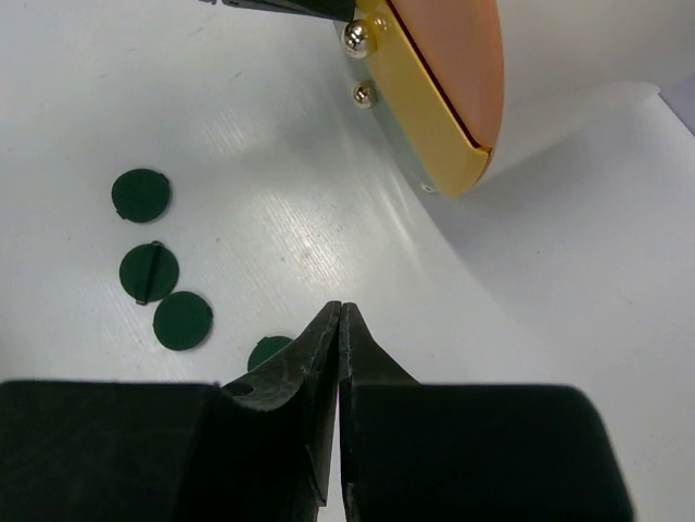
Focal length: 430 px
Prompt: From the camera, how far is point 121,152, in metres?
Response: 0.405 metres

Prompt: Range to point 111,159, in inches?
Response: 15.9 inches

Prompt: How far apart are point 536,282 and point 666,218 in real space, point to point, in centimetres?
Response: 13.3 centimetres

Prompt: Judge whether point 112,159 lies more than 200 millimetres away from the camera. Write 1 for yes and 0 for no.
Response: 1

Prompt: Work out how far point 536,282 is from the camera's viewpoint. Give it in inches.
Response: 14.8 inches

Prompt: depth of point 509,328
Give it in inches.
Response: 14.6 inches

